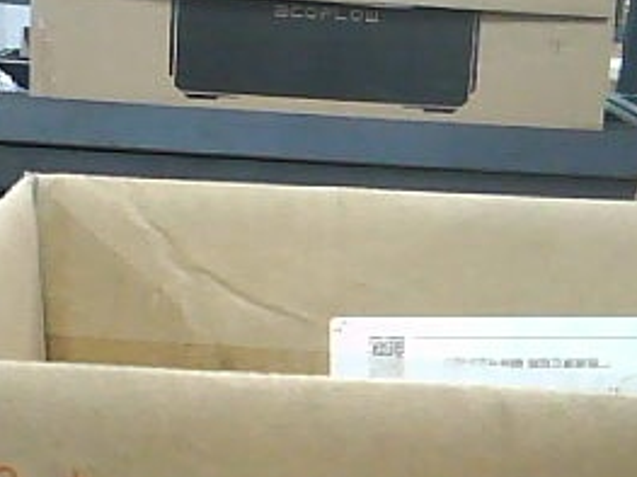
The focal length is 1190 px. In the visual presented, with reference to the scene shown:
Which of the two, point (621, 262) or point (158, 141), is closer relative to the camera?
point (621, 262)

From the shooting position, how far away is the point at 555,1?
960 mm

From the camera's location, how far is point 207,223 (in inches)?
13.40

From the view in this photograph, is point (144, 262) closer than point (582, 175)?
Yes

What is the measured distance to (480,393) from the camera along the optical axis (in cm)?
20.3

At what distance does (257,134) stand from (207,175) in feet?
0.166

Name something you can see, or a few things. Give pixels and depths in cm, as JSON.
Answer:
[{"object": "dark ledge", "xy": [270, 153], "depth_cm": 92.6}, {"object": "white label", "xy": [500, 354], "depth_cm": 34.5}]

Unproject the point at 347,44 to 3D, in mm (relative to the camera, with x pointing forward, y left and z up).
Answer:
(952, -22, 151)

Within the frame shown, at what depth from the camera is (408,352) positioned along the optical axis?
0.343 meters

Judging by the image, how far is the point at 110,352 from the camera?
34.3 cm

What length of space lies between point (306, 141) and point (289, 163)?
0.021 metres

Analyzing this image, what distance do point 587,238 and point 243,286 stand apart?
0.327 ft

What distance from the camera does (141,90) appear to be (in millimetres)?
937

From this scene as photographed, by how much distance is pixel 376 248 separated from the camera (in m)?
0.345

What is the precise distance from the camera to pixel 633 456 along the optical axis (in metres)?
0.206

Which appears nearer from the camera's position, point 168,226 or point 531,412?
point 531,412

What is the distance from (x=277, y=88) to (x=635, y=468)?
76.7 centimetres

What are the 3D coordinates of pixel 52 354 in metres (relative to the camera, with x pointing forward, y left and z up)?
(0.341, 0.077, -0.033)
